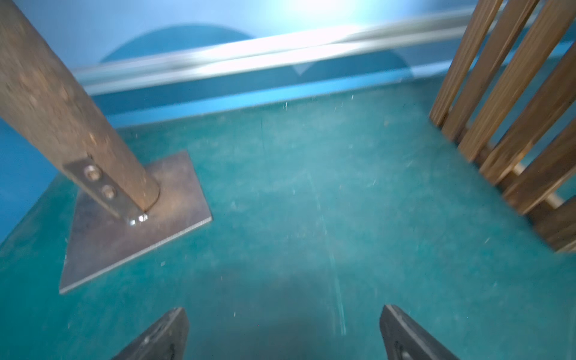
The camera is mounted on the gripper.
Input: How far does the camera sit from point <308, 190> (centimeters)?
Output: About 21.8 cm
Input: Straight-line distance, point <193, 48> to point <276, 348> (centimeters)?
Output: About 38.9 cm
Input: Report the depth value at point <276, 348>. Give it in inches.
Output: About 5.3 in
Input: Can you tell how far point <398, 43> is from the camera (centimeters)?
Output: About 30.9 cm
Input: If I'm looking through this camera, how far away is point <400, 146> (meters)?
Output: About 0.250 m
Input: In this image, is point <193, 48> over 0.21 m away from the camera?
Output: Yes
